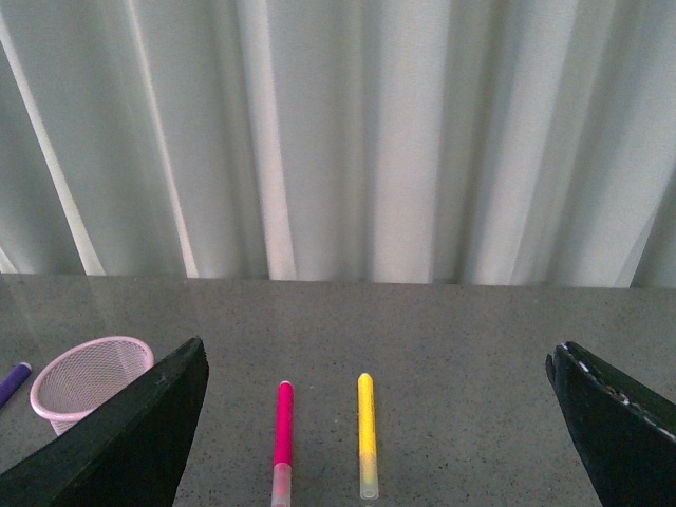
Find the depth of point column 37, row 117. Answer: Around 0.526 metres.
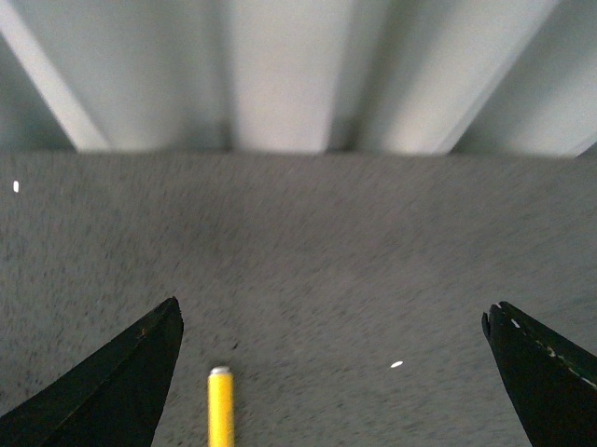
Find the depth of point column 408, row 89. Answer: Around 0.341 metres.
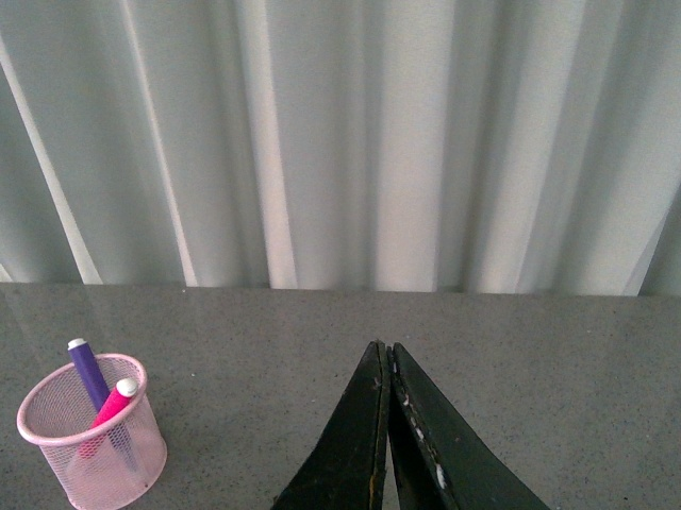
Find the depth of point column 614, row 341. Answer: Around 0.533 metres.
